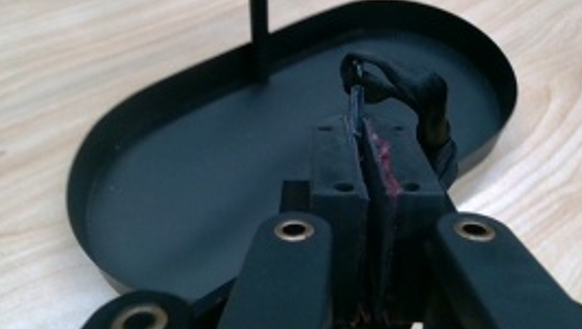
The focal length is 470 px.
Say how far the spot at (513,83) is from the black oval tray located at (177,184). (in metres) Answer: Close to 0.230 metres.
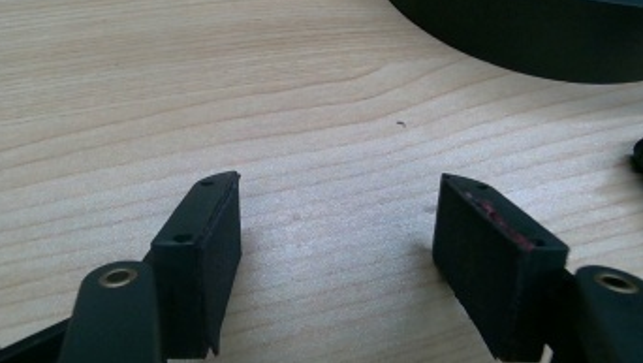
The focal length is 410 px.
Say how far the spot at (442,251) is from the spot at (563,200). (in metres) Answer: Close to 0.048 metres.
